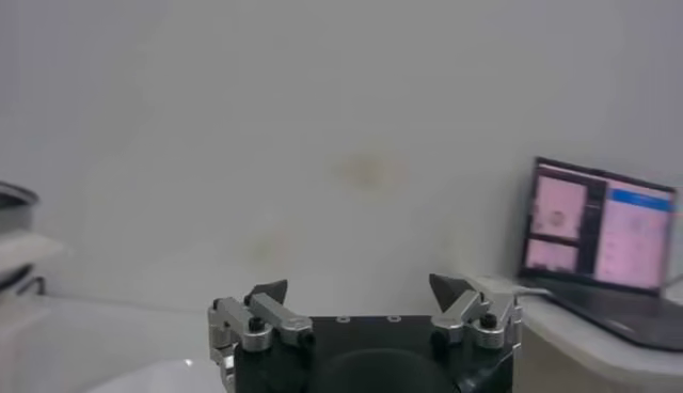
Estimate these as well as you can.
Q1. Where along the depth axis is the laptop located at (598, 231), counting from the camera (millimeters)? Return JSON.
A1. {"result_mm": 756}

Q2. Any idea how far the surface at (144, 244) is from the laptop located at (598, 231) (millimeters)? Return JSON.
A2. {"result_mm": 922}

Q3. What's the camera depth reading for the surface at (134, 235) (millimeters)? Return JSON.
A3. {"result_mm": 630}

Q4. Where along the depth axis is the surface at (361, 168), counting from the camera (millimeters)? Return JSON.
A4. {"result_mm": 698}

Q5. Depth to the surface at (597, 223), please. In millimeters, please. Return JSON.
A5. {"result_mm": 757}

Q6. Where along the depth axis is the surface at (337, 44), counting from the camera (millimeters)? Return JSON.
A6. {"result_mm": 677}

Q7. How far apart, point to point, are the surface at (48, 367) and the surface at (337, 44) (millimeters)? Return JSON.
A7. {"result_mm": 669}

